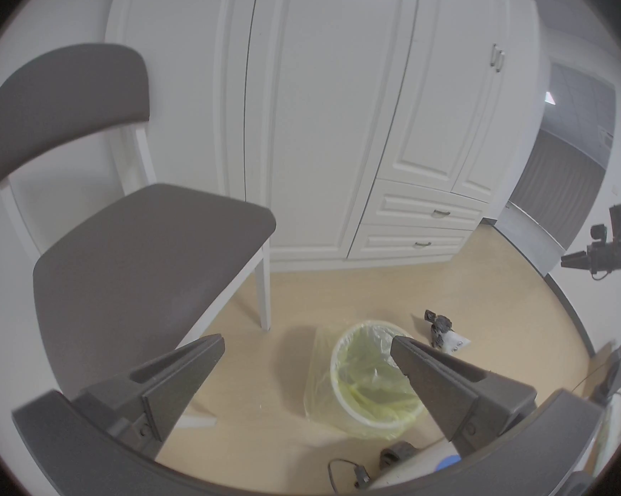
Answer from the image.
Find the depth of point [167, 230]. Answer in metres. 0.24 meters
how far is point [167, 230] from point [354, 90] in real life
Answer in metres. 0.52 meters
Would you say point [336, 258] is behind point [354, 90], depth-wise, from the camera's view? yes
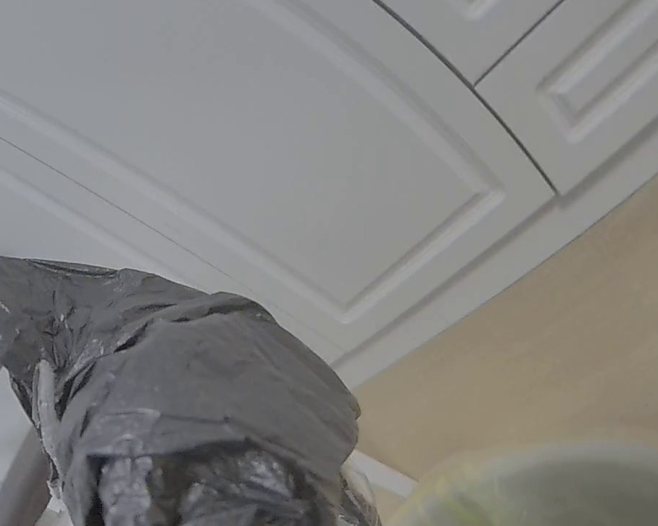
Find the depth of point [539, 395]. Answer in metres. 0.41 meters
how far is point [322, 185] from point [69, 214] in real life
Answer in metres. 0.38 meters
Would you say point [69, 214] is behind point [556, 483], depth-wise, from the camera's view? yes
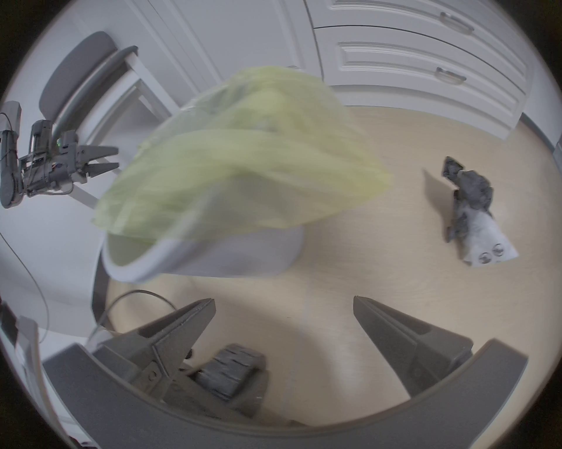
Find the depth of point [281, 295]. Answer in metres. 0.26 meters
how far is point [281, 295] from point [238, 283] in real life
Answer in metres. 0.10 meters
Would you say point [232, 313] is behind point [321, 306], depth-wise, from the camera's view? yes
